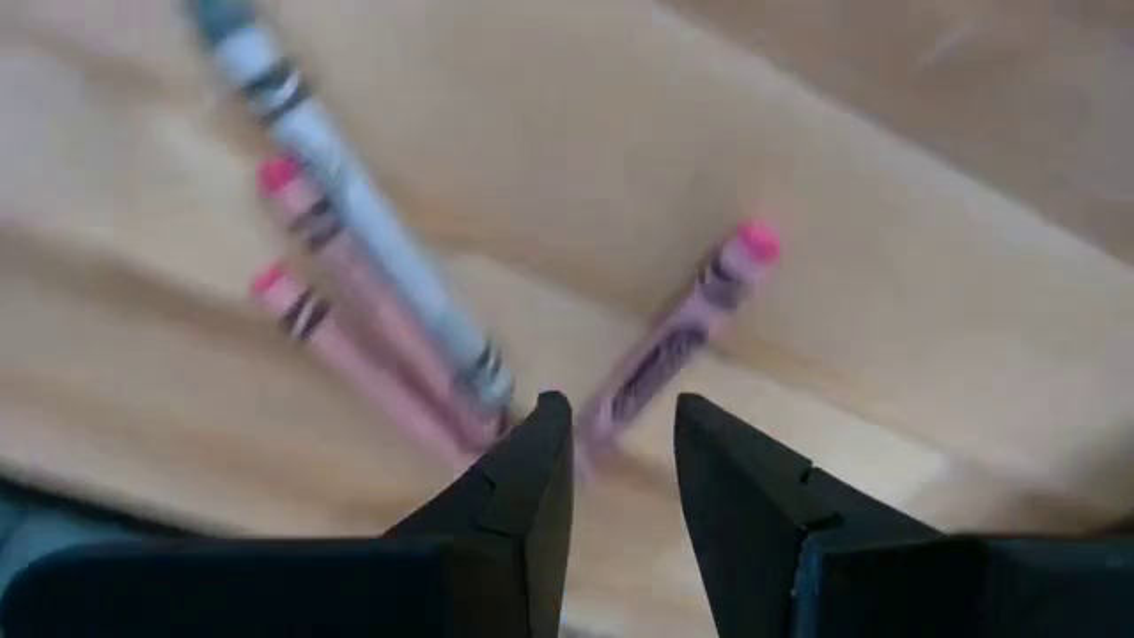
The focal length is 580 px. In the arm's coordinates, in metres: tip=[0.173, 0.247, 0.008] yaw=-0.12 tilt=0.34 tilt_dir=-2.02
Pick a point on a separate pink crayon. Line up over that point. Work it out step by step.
Separate pink crayon: at (683, 328)
Spot straight below the gripper: (636, 359)
Offset right in the picture: about 0.009 m
Offset up in the picture: about 0.009 m
Picture right, in the arm's axes = (cos(yaw), sin(yaw)) = (cos(-0.12), sin(-0.12)) = (0.993, -0.120)
Picture up, in the arm's axes = (-sin(yaw), cos(yaw)) = (0.120, 0.993)
Move = offset right * picture right + offset up * picture up = 0.009 * (0.993, -0.120) + 0.009 * (0.120, 0.993) = (0.010, 0.008) m
New position = tip + move = (0.173, 0.247) + (0.010, 0.008) = (0.183, 0.255) m
Distance to move = sqrt(0.010^2 + 0.008^2) = 0.013 m
Already lined up (within 0.02 m)? 0.013 < 0.02, so yes
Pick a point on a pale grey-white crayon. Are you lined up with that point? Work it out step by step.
Pale grey-white crayon: at (357, 233)
Spot straight below the gripper: (636, 359)
Offset right in the picture: about -0.052 m
Offset up in the picture: about 0.030 m
Picture right, in the arm's axes = (cos(yaw), sin(yaw)) = (cos(-0.12), sin(-0.12)) = (0.993, -0.120)
Picture up, in the arm's axes = (-sin(yaw), cos(yaw)) = (0.120, 0.993)
Move = offset right * picture right + offset up * picture up = -0.052 * (0.993, -0.120) + 0.030 * (0.120, 0.993) = (-0.048, 0.036) m
New position = tip + move = (0.173, 0.247) + (-0.048, 0.036) = (0.125, 0.283) m
Distance to move = sqrt((-0.048)^2 + 0.036^2) = 0.060 m
Lined up (within 0.02 m)? 0.060 >= 0.02, so no
